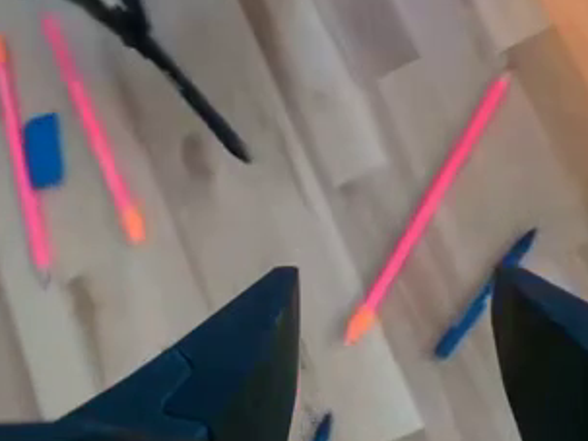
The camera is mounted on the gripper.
Which of these two is further from the camera: point column 212, row 101, point column 530, row 100?
=> point column 212, row 101
Which of these two is further from the camera: point column 445, row 356, point column 57, row 368?
=> point column 57, row 368
Which of these two is further from the camera: point column 173, row 55, point column 262, row 352?
=> point column 173, row 55
Using depth, how far is point column 530, row 100 from point column 262, row 352 (centimetres)?
=> 32.0 cm
what is distance of point column 571, row 414 to the camera
Use centimetres.
=> 7.7 cm
In three-dimensional space, how far apart are point column 445, row 356 and point column 57, row 368 (centimetres)?
=> 24.3 cm
